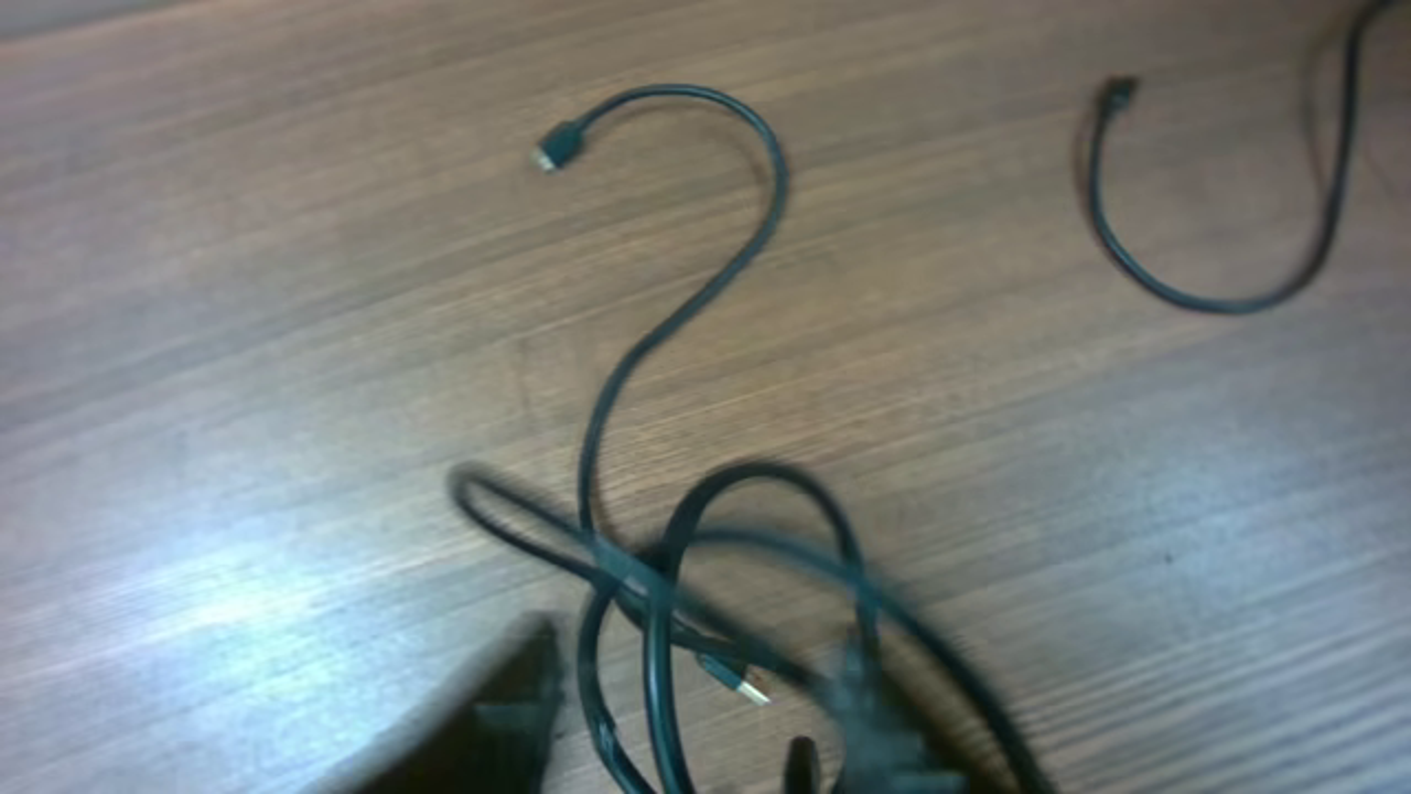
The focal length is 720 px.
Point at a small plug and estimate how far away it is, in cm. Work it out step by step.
Pixel: (561, 144)
Edge pixels: (540, 165), (579, 126)
Size in pixels = √((579 − 540)² + (165 − 126)²) = 55 px
Real size ≈ 3.1 cm
Distance from the camera = focal length × real size ÷ size in pixels = 720 × 3.1 ÷ 55 = 40.6 cm
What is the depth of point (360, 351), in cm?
35.4
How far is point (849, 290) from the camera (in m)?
0.367
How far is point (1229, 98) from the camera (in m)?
0.411
